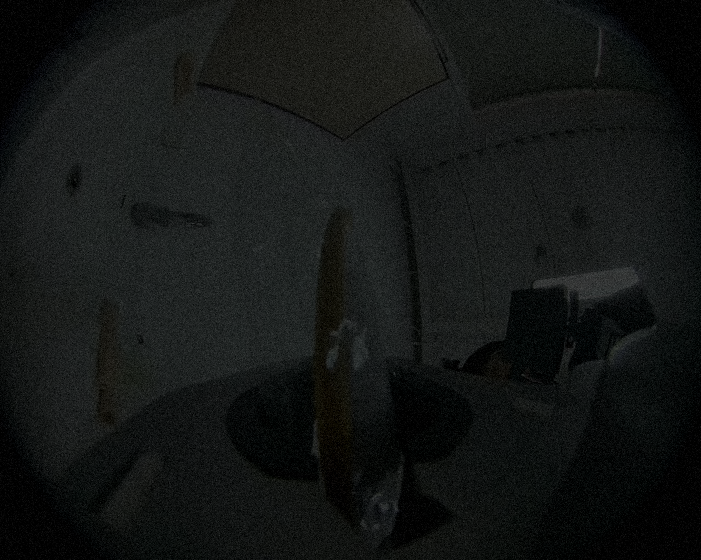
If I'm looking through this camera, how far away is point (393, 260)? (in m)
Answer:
~1.40 m
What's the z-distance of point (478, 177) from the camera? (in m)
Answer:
~1.31 m
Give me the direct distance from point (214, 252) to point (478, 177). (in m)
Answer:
~2.18 m
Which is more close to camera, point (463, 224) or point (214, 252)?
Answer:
Point (214, 252)
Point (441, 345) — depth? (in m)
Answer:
~1.41 m
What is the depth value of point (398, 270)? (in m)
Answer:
~1.45 m
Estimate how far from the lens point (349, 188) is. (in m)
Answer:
~1.05 m
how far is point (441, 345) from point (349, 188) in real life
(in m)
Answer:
~1.58 m
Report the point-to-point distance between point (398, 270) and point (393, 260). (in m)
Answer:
~0.10 m
